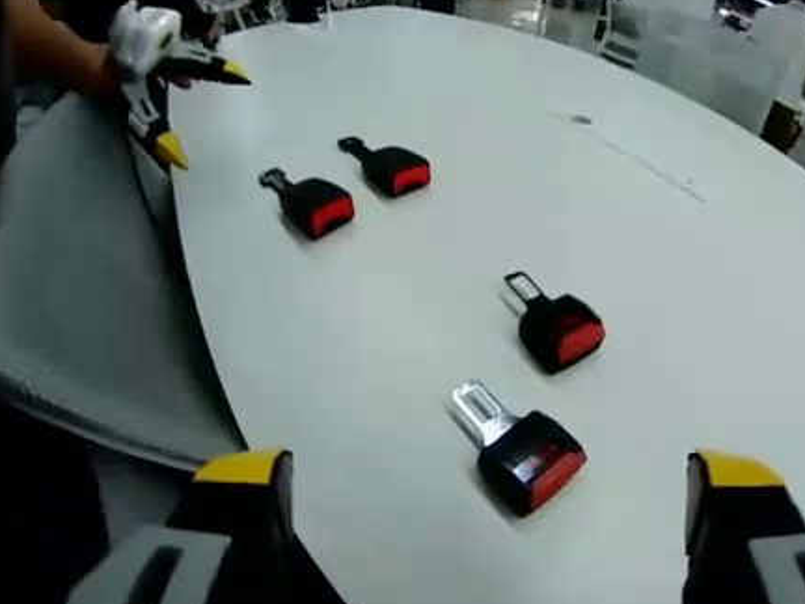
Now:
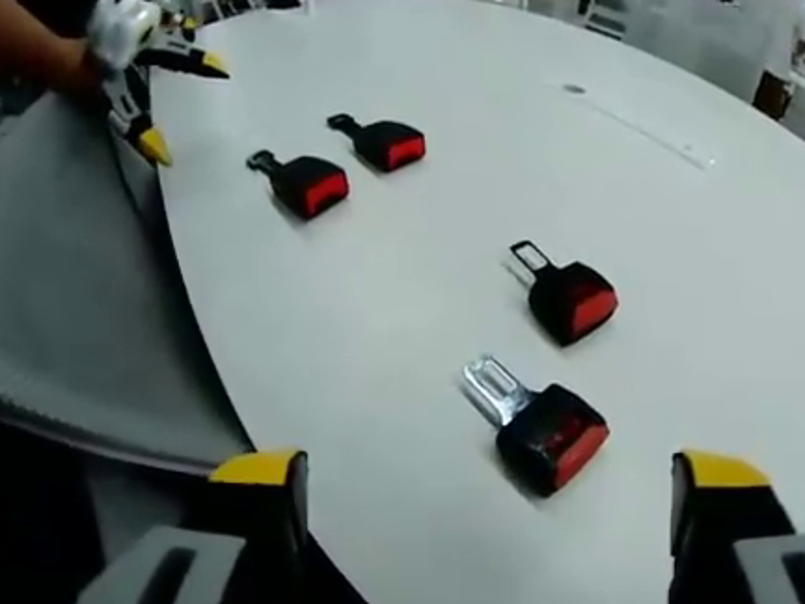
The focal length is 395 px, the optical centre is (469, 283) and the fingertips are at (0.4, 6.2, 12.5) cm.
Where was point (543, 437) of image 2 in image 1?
[520, 460]
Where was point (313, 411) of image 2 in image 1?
[311, 423]
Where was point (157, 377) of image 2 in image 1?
[163, 378]
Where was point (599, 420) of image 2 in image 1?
[576, 447]
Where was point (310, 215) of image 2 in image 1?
[316, 235]
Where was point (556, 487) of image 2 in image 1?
[531, 509]
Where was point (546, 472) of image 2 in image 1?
[522, 494]
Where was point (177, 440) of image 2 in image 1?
[180, 439]
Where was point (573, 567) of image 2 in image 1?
[549, 588]
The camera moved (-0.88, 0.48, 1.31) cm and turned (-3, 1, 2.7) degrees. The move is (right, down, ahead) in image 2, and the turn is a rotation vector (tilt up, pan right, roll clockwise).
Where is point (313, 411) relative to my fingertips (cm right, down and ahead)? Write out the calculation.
Match in image 1: (311, 423)
Lens distortion: too large to triangulate
Depth: about 21.5 cm
Right of the camera: about -9.3 cm
Down from the camera: about 7.6 cm
Offset = (right, down, depth) - fingertips = (-9.3, 7.6, 21.5) - (0.4, 6.2, 12.5) = (-9.7, 1.4, 9.0) cm
Between the fingers? no
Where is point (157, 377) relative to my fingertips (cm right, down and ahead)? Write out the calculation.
Match in image 1: (163, 378)
Lens distortion: too large to triangulate
Depth: about 20.9 cm
Right of the camera: about -22.1 cm
Down from the camera: about 6.6 cm
Offset = (right, down, depth) - fingertips = (-22.1, 6.6, 20.9) - (0.4, 6.2, 12.5) = (-22.5, 0.4, 8.4) cm
Between the fingers? no
